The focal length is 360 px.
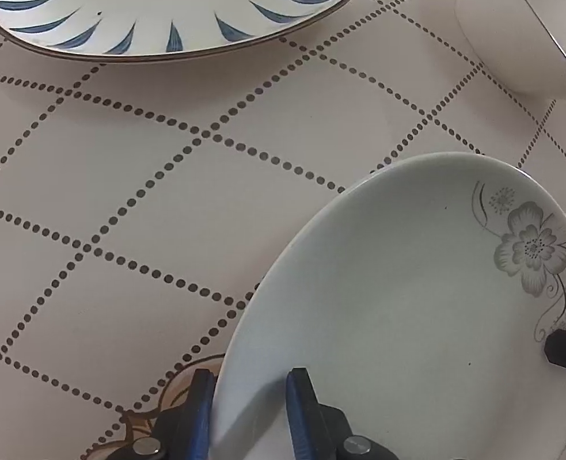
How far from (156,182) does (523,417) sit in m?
0.205

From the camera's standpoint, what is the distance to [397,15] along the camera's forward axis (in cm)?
15.4

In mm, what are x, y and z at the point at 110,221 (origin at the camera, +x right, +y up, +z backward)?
(-61, 5, -116)

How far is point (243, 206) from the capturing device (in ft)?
0.419

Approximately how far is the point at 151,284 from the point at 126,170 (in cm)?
4.3

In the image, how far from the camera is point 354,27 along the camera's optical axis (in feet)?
0.481

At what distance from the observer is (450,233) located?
127mm

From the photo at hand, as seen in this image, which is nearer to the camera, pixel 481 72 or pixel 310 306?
pixel 310 306

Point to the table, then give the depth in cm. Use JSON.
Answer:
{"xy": [108, 217], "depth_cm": 11.6}

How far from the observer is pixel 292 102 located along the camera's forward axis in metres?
0.136

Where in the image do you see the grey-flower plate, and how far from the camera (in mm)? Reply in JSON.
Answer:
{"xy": [407, 310], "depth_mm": 124}

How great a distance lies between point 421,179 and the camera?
115 millimetres

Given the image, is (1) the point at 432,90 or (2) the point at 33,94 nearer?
(2) the point at 33,94

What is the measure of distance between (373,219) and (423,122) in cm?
7.1

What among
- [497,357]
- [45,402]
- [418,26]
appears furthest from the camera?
[418,26]

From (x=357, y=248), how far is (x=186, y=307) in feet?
0.205

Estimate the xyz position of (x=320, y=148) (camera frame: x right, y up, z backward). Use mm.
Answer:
(15, 32, -137)

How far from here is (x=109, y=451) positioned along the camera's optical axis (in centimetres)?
10.7

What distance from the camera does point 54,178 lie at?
4.41 inches
